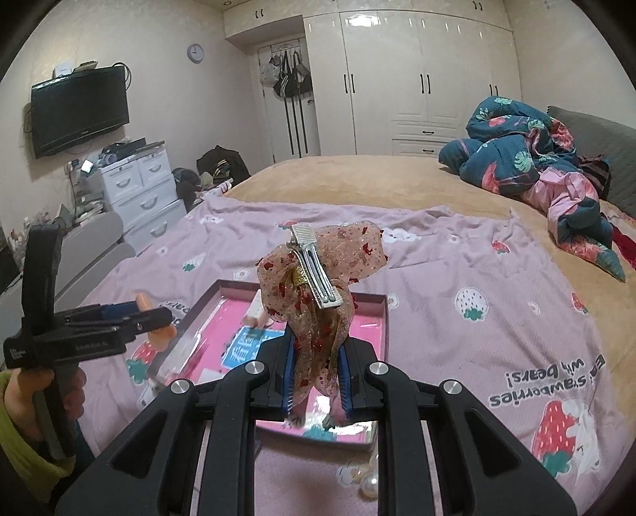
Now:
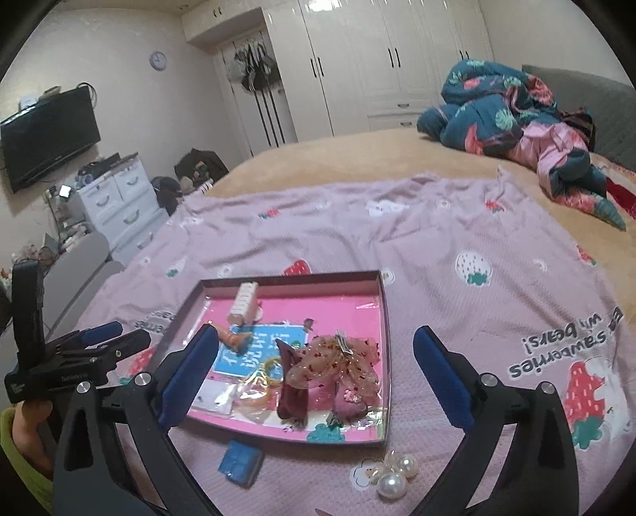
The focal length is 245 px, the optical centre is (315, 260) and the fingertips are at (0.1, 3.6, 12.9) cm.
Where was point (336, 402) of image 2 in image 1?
[333, 406]
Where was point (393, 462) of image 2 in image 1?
[376, 465]
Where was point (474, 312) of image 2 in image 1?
[466, 343]
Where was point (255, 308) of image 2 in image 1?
[268, 314]
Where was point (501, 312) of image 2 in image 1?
[490, 347]
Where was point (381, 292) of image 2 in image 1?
[385, 315]
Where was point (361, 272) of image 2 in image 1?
[369, 295]
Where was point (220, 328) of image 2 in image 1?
[233, 327]
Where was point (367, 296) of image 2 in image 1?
[371, 317]
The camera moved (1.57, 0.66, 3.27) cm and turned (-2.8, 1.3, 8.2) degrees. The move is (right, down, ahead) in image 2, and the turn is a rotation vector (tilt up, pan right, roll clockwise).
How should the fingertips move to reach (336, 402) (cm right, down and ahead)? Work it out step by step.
Same point in image 1: (333, 406)
Lens distortion: too large to triangulate
Estimated depth ~ 20.3 cm
Right of the camera ~ 2.0 cm
Down from the camera ~ 13.4 cm
Offset = (right, down, depth) - fingertips = (2.0, 13.4, 20.3) - (0.1, 3.6, 12.9) = (1.9, 9.8, 7.4) cm
Would the fingertips close on that exact spot? no
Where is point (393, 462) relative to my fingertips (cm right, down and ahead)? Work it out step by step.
Same point in image 1: (376, 465)
Lens distortion: too large to triangulate
Estimated depth ~ 16.0 cm
Right of the camera ~ 7.2 cm
Down from the camera ~ 18.7 cm
Offset = (right, down, depth) - fingertips = (7.2, 18.7, 16.0) - (0.1, 3.6, 12.9) = (7.1, 15.1, 3.1) cm
Would the fingertips close on that exact spot? no
